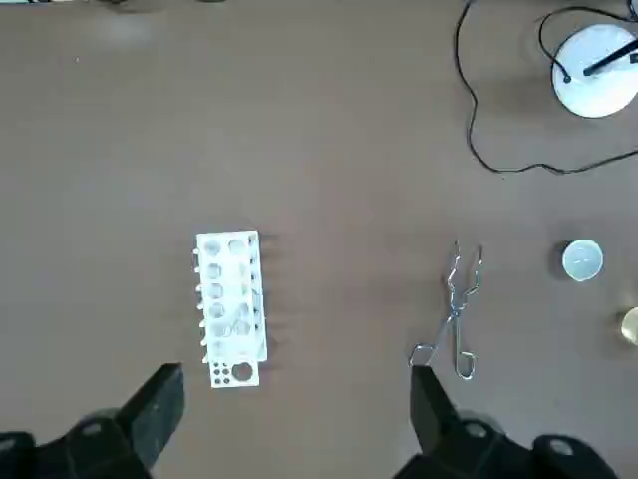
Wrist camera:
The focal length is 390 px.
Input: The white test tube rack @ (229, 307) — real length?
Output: ~8.9 inches
